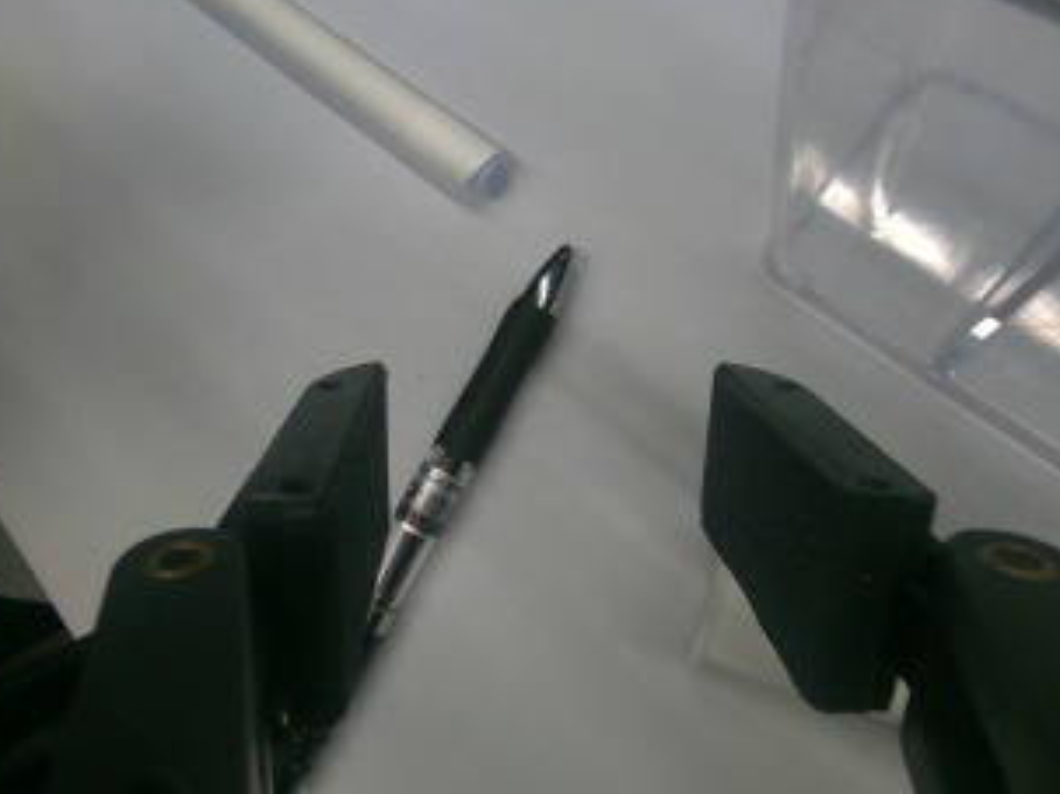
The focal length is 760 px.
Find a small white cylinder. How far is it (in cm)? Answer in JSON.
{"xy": [386, 106], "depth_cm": 19.7}
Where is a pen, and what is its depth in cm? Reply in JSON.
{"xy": [463, 442], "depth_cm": 16.9}
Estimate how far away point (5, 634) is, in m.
0.378
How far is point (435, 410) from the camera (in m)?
0.184
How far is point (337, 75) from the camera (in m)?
0.208
